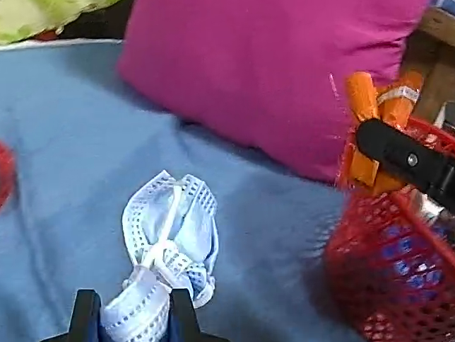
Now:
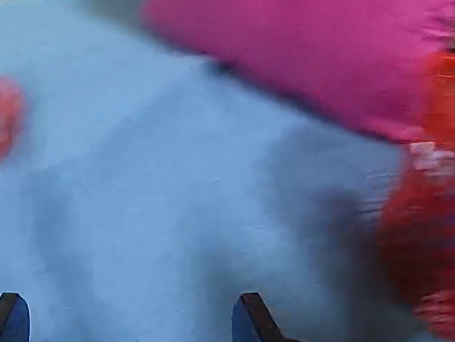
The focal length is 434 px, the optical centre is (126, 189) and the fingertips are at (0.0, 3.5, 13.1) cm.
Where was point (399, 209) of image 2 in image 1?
[339, 246]
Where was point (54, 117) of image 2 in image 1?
[43, 170]
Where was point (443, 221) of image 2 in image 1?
[375, 255]
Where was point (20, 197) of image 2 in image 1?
[23, 244]
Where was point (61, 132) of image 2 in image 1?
[51, 184]
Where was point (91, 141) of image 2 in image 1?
[80, 192]
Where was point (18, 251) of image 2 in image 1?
[23, 291]
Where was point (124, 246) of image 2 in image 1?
[112, 285]
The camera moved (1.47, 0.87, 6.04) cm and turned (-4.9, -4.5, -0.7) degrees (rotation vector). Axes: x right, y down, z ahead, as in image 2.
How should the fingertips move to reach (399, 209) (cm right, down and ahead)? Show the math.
Same point in image 1: (339, 246)
Lens distortion: too large to triangulate
Depth by eye ≈ 28.0 cm
Right of the camera ≈ 20.5 cm
Down from the camera ≈ 1.5 cm
From the fingertips = (right, down, depth) - fingertips = (20.5, 1.5, 28.0) - (0.0, 3.5, 13.1) = (20.5, -2.0, 14.9) cm
Would closing now pinch that exact spot? no
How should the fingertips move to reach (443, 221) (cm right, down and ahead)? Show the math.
Same point in image 1: (375, 255)
Lens distortion: too large to triangulate
Depth by eye ≈ 22.1 cm
Right of the camera ≈ 20.1 cm
Down from the camera ≈ 2.0 cm
From the fingertips = (right, down, depth) - fingertips = (20.1, 2.0, 22.1) - (0.0, 3.5, 13.1) = (20.1, -1.5, 9.0) cm
Would closing now pinch that exact spot? no
